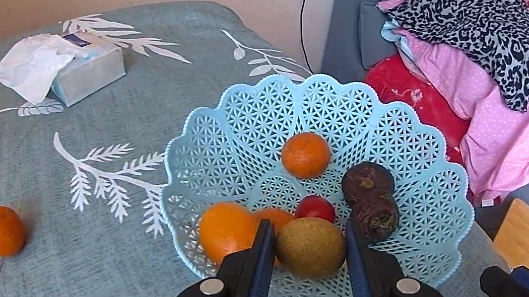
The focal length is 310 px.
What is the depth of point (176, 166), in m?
0.197
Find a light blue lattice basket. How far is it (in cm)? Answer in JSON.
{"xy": [224, 155], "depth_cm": 24.4}
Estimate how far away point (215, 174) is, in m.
0.233
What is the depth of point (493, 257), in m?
0.226
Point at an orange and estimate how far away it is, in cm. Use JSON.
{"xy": [306, 153], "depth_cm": 24.3}
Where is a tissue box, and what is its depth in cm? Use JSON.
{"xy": [87, 74], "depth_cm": 27.7}
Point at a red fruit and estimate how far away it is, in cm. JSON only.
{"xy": [311, 206], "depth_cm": 21.4}
